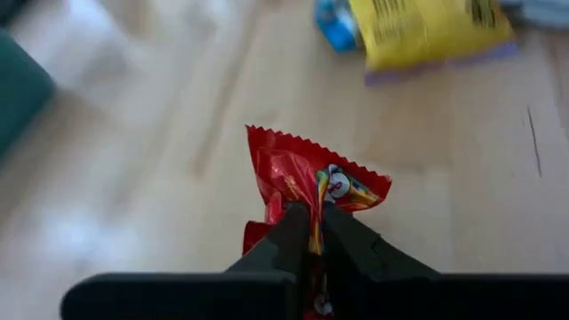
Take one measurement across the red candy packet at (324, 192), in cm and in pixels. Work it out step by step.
Actual size ≈ 4.9 cm
Edge pixels: (259, 190), (386, 194)
Size in the image = sqrt((386 - 259)^2 + (194 - 190)^2) = 127 px
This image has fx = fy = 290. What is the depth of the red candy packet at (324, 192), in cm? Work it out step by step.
Distance from the camera = focal length * actual size / size in the image = 290 * 4.9 / 127 = 11.2 cm
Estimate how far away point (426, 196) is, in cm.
13.0
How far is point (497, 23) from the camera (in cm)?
14.6
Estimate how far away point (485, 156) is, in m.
0.13
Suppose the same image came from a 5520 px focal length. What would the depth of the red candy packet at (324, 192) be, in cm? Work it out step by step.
Distance from the camera = focal length * actual size / size in the image = 5520 * 4.9 / 127 = 213.0 cm
